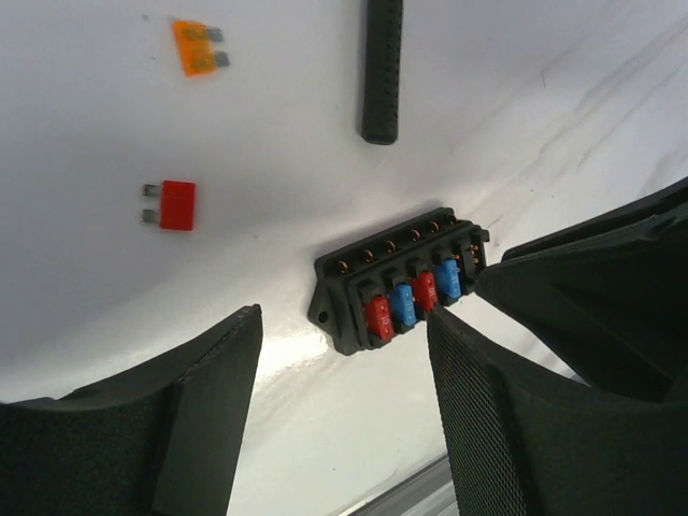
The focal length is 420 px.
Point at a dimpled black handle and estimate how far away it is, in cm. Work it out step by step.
Pixel: (383, 110)
Opposite edges: (365, 71), (398, 72)
Span in pixels = √((398 − 365)² + (72 − 71)²) = 33 px
Physical span ≈ 1.6 cm
Distance = focal length × physical span / span in pixels = 420 × 1.6 / 33 = 20.4 cm
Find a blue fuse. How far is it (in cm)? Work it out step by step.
Pixel: (402, 295)
Opposite edges: (399, 285), (404, 324)
Span in pixels = √((404 − 399)² + (324 − 285)²) = 39 px
Physical span ≈ 1.9 cm
Distance = focal length × physical span / span in pixels = 420 × 1.9 / 39 = 20.5 cm
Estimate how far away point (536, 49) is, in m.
0.287
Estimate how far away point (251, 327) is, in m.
0.136
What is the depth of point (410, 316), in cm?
19.7
